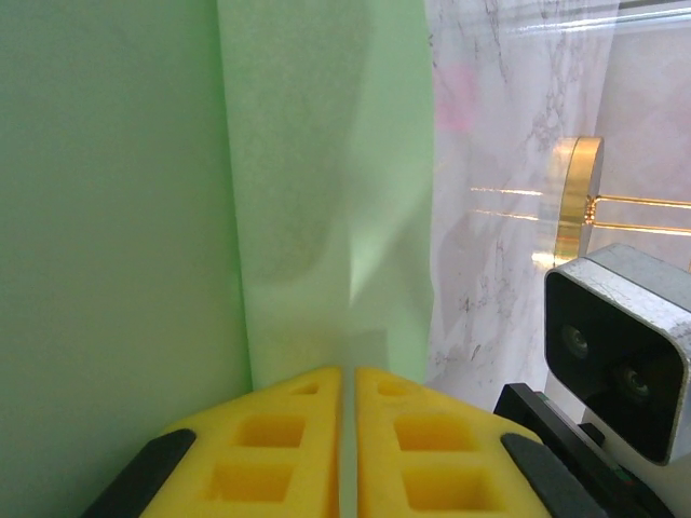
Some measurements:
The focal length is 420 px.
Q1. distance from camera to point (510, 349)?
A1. Point (510, 349) sits about 311 mm away.

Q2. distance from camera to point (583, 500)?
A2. Point (583, 500) sits about 49 mm away.

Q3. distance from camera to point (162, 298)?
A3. Point (162, 298) sits about 63 mm away.

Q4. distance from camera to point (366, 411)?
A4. Point (366, 411) sits about 71 mm away.

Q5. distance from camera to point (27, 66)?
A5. Point (27, 66) sits about 45 mm away.

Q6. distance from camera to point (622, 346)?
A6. Point (622, 346) sits about 104 mm away.

